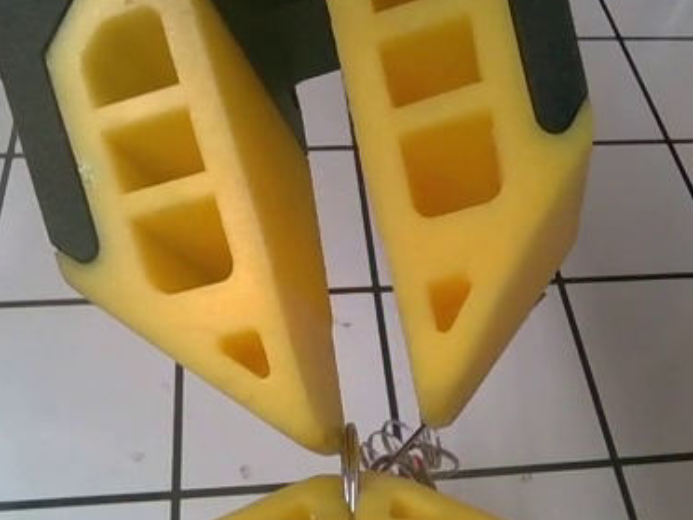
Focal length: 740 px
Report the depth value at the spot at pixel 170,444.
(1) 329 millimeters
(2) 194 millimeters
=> 1
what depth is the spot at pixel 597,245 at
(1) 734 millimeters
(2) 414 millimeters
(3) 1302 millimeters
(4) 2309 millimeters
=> 2
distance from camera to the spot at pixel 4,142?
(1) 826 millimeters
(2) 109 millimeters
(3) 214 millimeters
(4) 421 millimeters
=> 4
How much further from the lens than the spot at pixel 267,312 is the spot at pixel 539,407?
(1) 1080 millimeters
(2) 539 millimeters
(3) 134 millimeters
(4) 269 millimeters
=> 4
